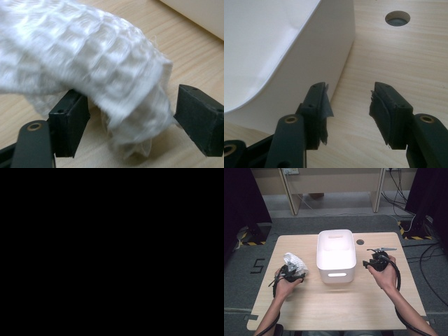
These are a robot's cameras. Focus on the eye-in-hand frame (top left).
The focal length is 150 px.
Which has the larger distance to the camera, the crumpled white waffle-weave cloth @ [77, 45] or the point at [97, 156]? Use a full sentence.
=> In this photo, of the crumpled white waffle-weave cloth @ [77, 45] and the point at [97, 156], the more distant one is the point at [97, 156].
Which has the larger distance to the camera, the point at [199, 57] or the point at [134, 80]? Use a full sentence.
=> In this photo, of the point at [199, 57] and the point at [134, 80], the more distant one is the point at [199, 57].
Which has the larger distance to the camera, the point at [117, 50] or the point at [33, 114]? Use a full sentence.
=> In this photo, of the point at [117, 50] and the point at [33, 114], the more distant one is the point at [33, 114].
Which has the larger distance to the camera, the point at [19, 103] or the point at [67, 53]? Use a full sentence.
=> In this photo, of the point at [19, 103] and the point at [67, 53], the more distant one is the point at [19, 103].
